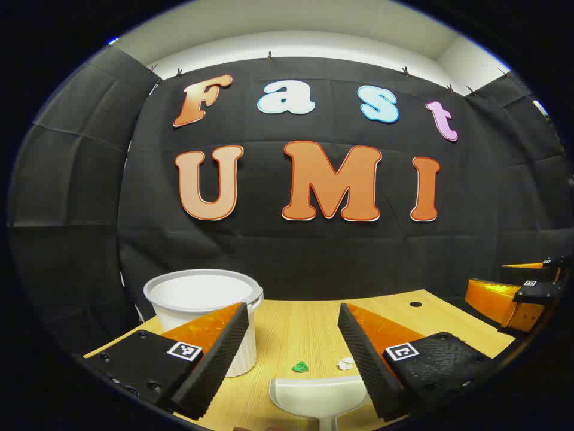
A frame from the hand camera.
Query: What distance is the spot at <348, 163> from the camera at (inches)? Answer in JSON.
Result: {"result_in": 28.7}
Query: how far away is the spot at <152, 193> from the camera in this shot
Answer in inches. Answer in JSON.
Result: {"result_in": 30.6}
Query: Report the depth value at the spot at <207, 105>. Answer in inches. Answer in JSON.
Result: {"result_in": 30.4}
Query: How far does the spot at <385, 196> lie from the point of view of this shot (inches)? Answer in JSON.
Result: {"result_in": 28.7}
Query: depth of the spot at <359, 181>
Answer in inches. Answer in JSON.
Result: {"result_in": 28.7}
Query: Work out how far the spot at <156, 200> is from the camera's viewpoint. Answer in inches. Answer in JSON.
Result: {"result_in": 30.7}
